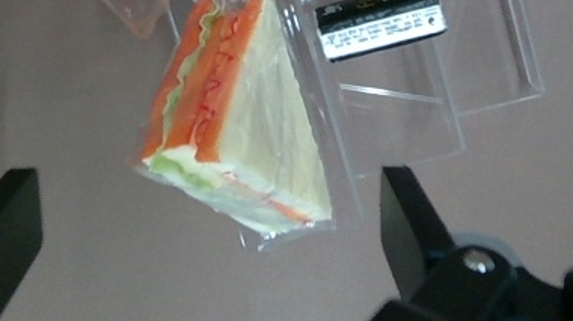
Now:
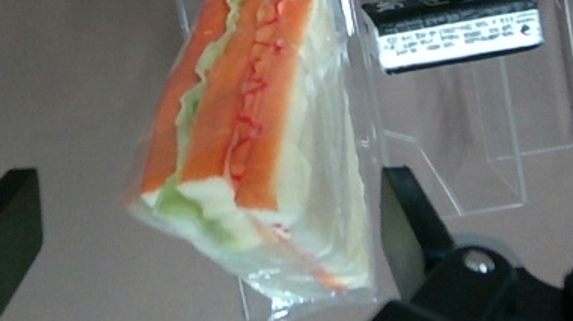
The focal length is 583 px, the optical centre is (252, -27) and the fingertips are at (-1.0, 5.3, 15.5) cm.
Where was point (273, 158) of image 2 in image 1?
[218, 131]
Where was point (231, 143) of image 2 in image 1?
[196, 123]
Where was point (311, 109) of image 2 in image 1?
[250, 97]
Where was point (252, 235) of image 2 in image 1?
[212, 180]
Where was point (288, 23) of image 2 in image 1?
[239, 38]
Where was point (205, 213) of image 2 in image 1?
[184, 168]
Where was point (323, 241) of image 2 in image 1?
[267, 182]
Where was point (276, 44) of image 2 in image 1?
[229, 54]
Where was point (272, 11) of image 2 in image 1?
[229, 29]
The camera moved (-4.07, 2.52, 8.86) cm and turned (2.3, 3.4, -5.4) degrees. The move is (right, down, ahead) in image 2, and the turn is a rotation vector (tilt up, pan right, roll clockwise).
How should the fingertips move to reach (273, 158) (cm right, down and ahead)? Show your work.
In image 1: (218, 131)
Lens distortion: small
Without the rotation = (218, 131) rotated by (-2.3, -3.4, 5.4) degrees = (166, 152)
Disparity in x = 166 - 273 = -107 px
Pixels from centre = 166 - 252 = -86 px
Depth = (focal length * move right - pixels from centre * move ahead) / disparity = (583 * (-4.07) - (-86) * 8.86) / (-107) = (-2372.81 - (-761.96)) / (-107) = -1610.85 / (-107) = 15.1 cm
Right of the camera = (x - centre x) * depth / focal length = (273 - 252) * 15.1 / 583 = 0.5 cm
Down from the camera = (y - centre y) * depth / focal length = (158 - (-27)) * 15.1 / 583 = 4.8 cm
Offset = (right, down, depth) - fingertips = (0.5, 4.8, 15.1) - (-1.0, 5.3, 15.5) = (1.5, -0.5, -0.4) cm
Between the fingers? yes
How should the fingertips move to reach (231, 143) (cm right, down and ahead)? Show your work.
In image 1: (196, 123)
Lens distortion: small
Without the rotation = (196, 123) rotated by (-2.3, -3.4, 5.4) degrees = (145, 142)
Disparity in x = 145 - 231 = -86 px
Pixels from centre = 145 - 252 = -107 px
Depth = (focal length * move right - pixels from centre * move ahead) / disparity = (583 * (-4.07) - (-107) * 8.86) / (-86) = (-2372.81 - (-948.02)) / (-86) = -1424.79 / (-86) = 16.6 cm
Right of the camera = (x - centre x) * depth / focal length = (231 - 252) * 16.6 / 583 = -0.6 cm
Down from the camera = (y - centre y) * depth / focal length = (143 - (-27)) * 16.6 / 583 = 4.8 cm
Offset = (right, down, depth) - fingertips = (-0.6, 4.8, 16.6) - (-1.0, 5.3, 15.5) = (0.4, -0.5, 1.1) cm
Between the fingers? maybe
